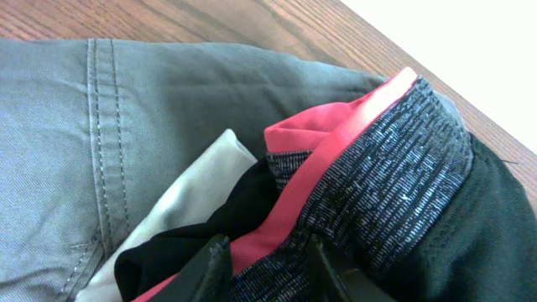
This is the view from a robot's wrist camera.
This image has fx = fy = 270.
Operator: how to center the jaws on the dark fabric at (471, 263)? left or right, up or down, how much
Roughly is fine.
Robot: Right: 69 millimetres / down: 2 millimetres
